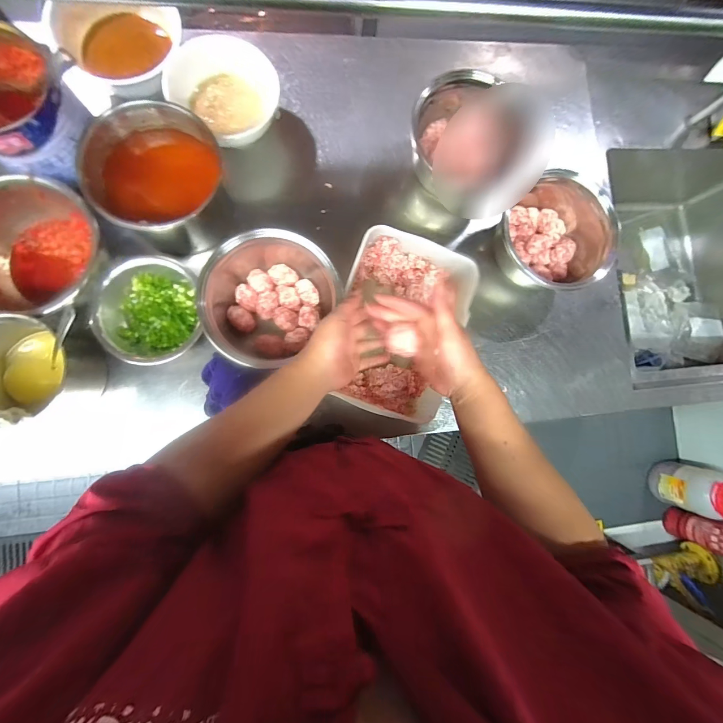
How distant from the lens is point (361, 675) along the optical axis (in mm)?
170

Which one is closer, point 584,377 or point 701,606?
point 584,377

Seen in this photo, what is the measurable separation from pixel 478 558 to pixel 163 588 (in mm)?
228

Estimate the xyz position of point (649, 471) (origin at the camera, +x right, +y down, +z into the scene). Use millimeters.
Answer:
(1269, 485, 1495)

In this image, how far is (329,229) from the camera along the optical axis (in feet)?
2.056

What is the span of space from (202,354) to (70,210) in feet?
1.020

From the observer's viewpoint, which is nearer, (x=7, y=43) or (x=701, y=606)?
(x=7, y=43)

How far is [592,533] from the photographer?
1.077ft

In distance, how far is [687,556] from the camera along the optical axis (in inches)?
52.65

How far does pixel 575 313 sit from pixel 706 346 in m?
0.606

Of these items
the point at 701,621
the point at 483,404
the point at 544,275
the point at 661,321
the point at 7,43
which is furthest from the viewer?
the point at 701,621

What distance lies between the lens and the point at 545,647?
20.6 centimetres

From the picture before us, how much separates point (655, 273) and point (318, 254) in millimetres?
1100

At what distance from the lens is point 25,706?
0.145m

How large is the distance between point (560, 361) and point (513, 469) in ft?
1.334

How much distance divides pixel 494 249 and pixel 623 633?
60.0cm

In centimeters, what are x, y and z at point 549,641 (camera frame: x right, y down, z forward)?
(11.6, 17.3, 20.9)

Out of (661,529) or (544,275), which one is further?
(661,529)

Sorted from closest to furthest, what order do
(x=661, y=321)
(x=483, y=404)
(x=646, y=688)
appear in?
(x=646, y=688), (x=483, y=404), (x=661, y=321)

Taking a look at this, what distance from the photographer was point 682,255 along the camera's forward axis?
1068 mm

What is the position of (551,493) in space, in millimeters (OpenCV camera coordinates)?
(194, 134, 345)

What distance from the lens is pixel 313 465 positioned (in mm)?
337

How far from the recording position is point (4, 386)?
52.8 cm
